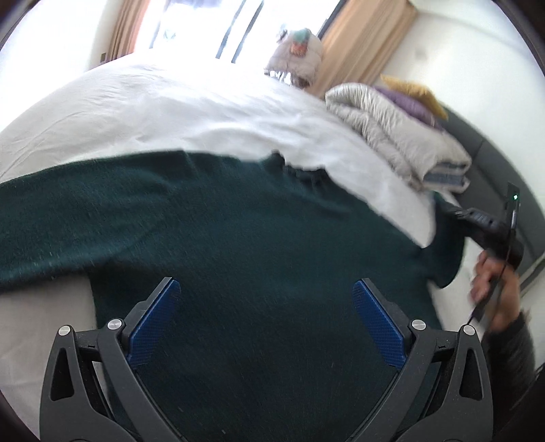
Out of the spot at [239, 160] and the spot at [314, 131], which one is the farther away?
the spot at [314, 131]
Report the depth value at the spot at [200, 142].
12.9 inches
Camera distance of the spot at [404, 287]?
11.9 inches
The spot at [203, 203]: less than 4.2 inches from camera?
no
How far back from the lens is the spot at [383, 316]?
2.9 inches
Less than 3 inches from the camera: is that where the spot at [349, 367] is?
no
